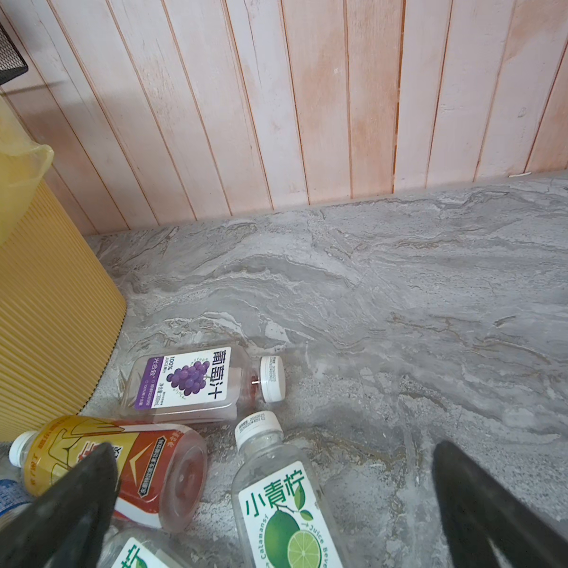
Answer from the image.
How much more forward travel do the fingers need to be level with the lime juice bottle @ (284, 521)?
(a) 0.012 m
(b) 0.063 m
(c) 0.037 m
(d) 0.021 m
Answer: b
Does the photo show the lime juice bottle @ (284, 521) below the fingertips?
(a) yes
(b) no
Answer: a
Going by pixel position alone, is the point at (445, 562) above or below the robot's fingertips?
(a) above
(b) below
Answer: b
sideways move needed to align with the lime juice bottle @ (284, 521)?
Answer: Right 0.010 m.
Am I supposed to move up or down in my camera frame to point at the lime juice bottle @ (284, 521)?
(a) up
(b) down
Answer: b
